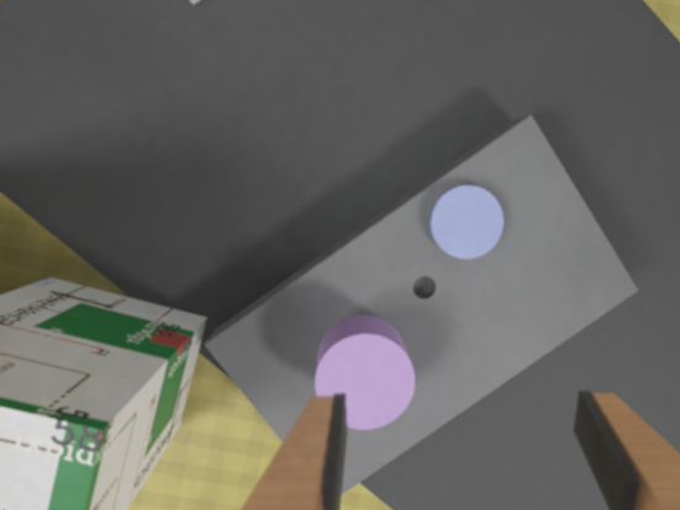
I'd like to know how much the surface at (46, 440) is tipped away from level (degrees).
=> 0 degrees.
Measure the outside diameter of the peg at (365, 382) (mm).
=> 37 millimeters.
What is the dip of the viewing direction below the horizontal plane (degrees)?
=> 83 degrees.
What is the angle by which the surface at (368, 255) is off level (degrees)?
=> 0 degrees.
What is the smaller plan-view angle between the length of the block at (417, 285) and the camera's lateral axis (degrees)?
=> 35 degrees.
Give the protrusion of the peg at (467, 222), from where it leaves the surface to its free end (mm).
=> 6 millimeters.
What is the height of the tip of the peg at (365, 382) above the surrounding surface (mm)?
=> 32 millimeters.
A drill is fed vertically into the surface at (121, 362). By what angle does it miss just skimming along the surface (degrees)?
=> 0 degrees.
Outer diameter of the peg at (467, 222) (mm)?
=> 30 millimeters.
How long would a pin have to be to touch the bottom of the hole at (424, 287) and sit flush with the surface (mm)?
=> 7 millimeters.
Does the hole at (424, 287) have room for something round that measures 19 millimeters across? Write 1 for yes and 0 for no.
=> 0
